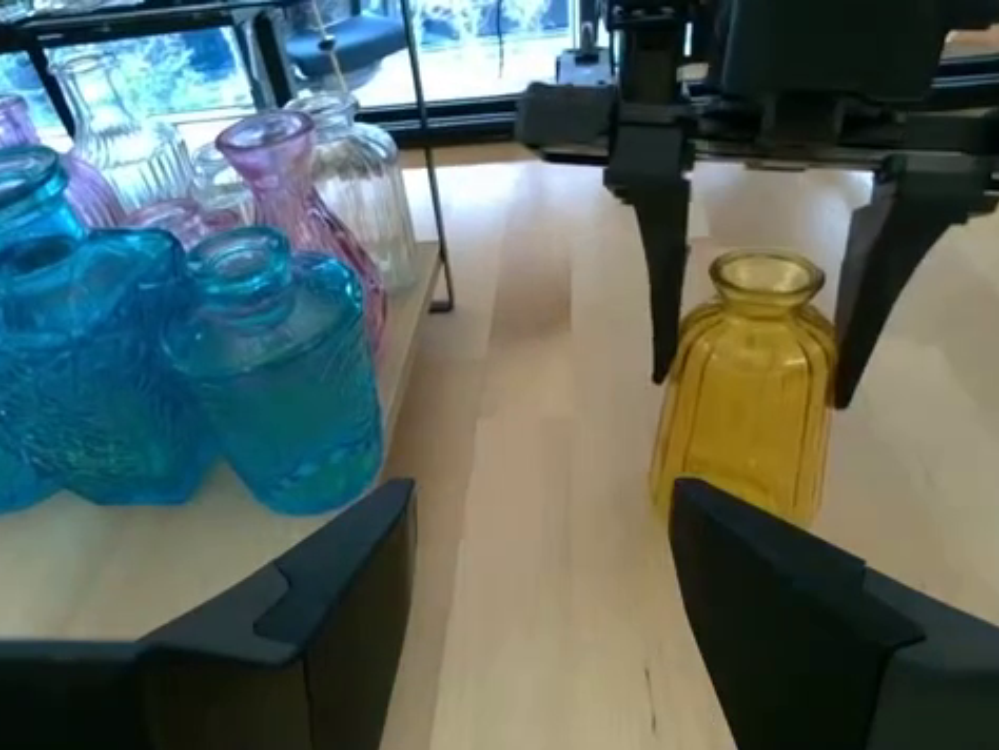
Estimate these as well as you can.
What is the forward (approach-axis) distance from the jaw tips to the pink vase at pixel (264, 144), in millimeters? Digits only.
160

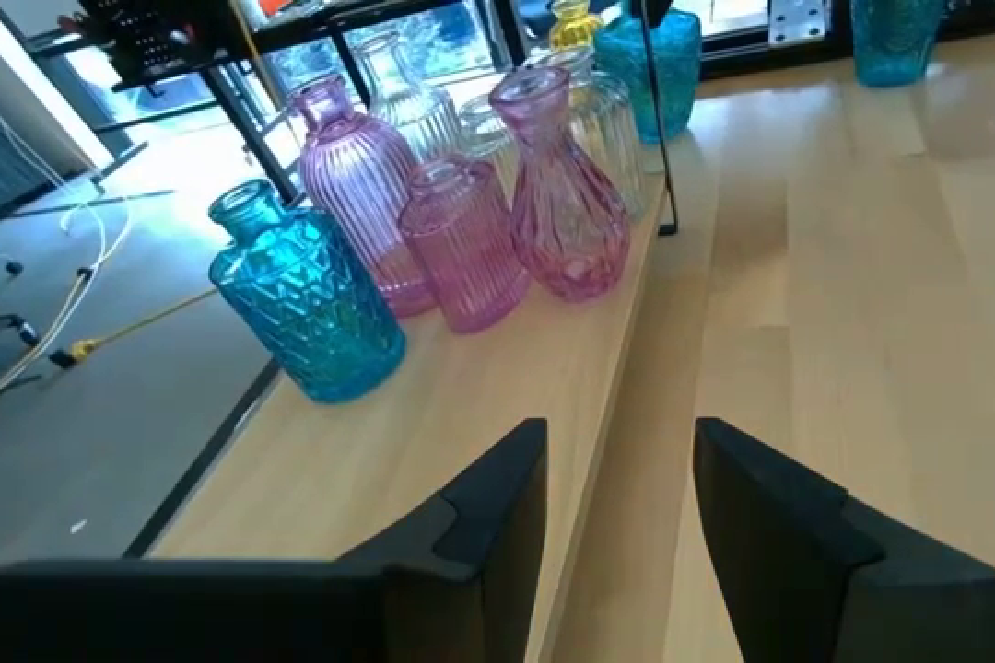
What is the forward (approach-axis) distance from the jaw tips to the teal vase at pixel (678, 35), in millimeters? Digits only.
419

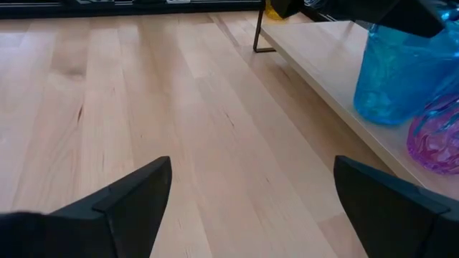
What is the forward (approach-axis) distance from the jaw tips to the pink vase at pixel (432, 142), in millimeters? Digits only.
74

